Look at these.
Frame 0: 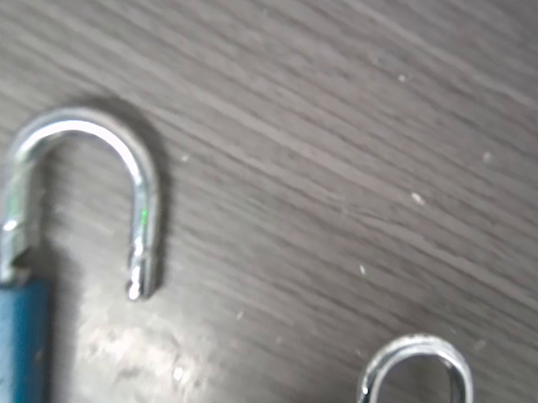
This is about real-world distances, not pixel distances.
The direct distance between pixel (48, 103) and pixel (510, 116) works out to 10 cm.
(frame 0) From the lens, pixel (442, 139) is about 9 cm away.
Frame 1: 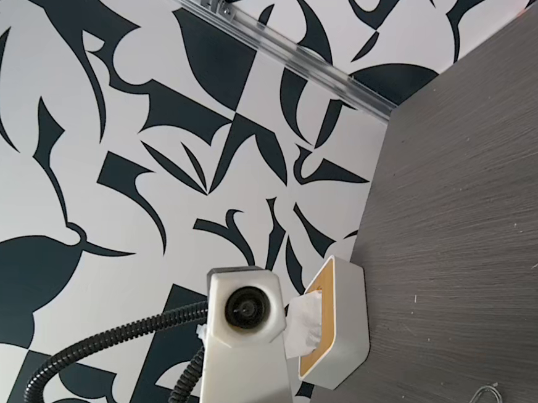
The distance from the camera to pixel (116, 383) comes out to 69 cm.
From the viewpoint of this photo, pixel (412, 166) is 68 cm away.
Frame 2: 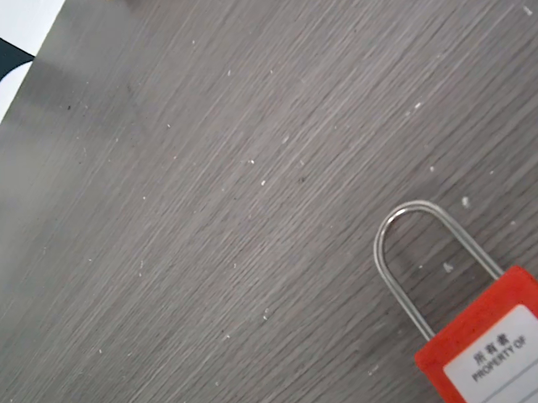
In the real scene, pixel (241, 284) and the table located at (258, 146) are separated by 6 cm, point to point.
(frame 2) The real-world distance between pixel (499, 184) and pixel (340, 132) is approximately 7 cm.
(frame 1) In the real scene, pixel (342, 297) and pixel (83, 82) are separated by 56 cm, point to point.
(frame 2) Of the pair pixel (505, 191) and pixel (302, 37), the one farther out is pixel (302, 37).
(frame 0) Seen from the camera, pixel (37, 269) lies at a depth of 10 cm.
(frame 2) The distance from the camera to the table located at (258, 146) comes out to 21 cm.
